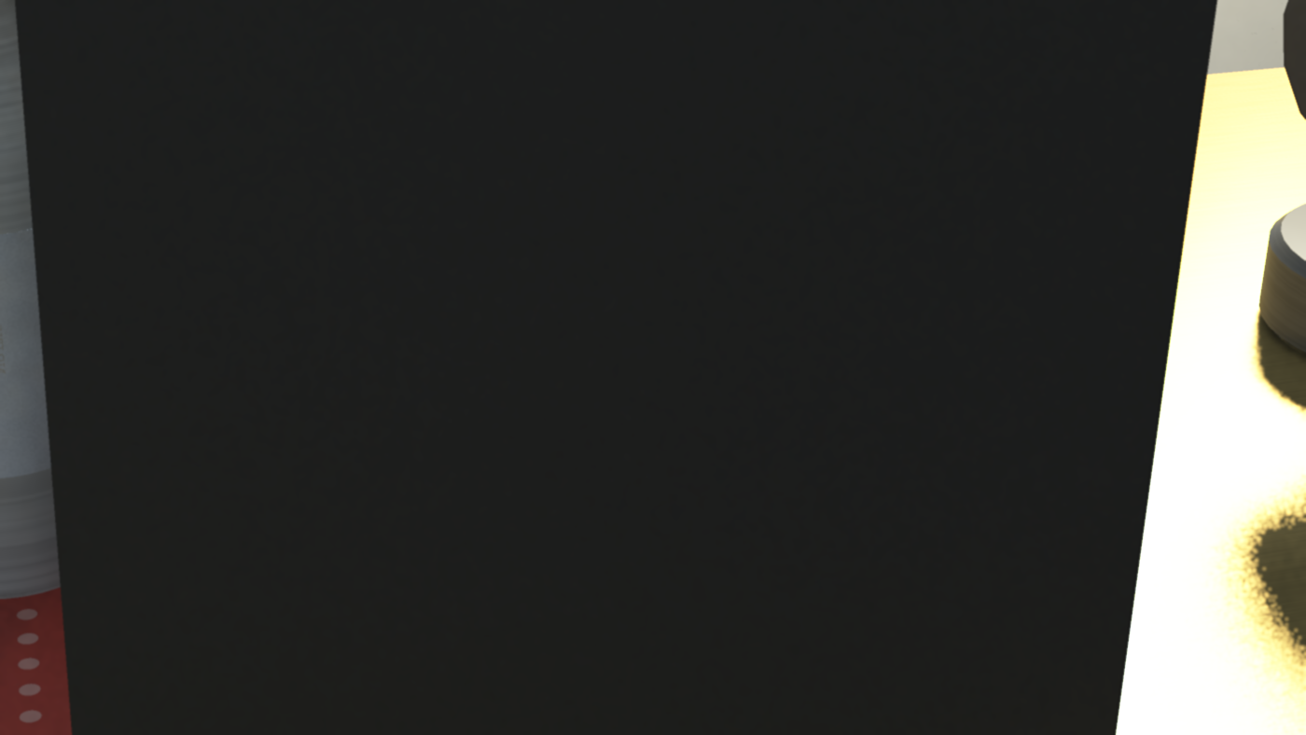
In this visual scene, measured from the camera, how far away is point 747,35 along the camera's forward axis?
1.919 ft

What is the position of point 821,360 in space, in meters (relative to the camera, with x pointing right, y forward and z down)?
(0.041, 0.622, -0.002)

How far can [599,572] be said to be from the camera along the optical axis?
646 mm

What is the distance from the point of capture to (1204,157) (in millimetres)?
1113

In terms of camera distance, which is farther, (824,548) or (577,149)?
(824,548)

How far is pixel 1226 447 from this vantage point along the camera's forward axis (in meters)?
0.869

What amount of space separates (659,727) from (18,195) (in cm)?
22.7

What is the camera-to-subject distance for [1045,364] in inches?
24.60

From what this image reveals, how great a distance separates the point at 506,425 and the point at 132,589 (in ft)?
0.343

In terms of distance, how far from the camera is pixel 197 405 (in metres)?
0.622

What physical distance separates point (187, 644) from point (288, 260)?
0.363ft

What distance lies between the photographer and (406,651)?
655 millimetres

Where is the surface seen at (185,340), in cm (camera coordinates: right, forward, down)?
(-11.2, 61.4, -0.6)

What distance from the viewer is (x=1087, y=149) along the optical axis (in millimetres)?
600

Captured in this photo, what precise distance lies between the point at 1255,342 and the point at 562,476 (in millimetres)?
397

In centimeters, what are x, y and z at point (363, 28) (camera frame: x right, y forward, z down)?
(-6.6, 58.1, -7.7)

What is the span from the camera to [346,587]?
2.118ft

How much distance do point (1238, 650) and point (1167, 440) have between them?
5.20 inches

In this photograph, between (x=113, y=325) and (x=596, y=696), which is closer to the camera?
(x=113, y=325)

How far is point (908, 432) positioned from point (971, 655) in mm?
68
